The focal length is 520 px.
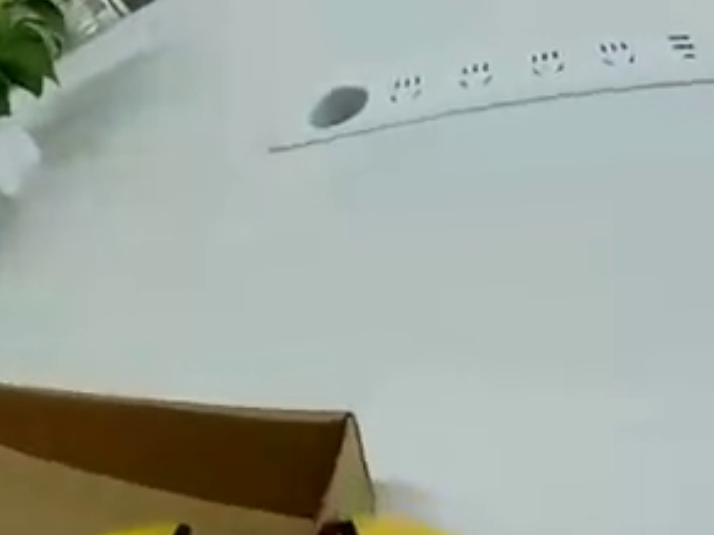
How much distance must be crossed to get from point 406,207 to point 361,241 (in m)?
0.027

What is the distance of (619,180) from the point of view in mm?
203

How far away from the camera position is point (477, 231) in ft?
0.710

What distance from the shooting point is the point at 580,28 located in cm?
27.8

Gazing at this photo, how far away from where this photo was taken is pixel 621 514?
0.422ft

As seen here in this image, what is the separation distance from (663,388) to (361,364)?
114mm

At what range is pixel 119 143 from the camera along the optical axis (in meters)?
0.446

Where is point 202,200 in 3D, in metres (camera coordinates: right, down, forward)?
(-0.097, -0.044, 0.317)

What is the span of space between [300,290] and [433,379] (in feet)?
0.264

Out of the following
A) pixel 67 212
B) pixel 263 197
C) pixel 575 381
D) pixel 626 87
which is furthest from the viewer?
pixel 67 212

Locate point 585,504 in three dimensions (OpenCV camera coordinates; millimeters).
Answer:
(73, 69, 135)

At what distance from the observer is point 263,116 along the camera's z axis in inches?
13.91

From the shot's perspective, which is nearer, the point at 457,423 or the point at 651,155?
the point at 457,423

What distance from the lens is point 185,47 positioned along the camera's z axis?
1.805 feet

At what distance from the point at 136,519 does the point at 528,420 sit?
14.3cm

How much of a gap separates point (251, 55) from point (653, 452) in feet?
1.431

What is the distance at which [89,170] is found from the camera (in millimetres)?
441

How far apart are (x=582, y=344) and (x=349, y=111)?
0.205m

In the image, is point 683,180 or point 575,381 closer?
point 575,381

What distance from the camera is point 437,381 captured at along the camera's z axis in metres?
0.182

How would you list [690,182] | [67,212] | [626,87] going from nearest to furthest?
[690,182] → [626,87] → [67,212]

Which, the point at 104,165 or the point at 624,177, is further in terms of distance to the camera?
the point at 104,165

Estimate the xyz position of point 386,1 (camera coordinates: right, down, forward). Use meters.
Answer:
(0.033, -0.225, 0.399)
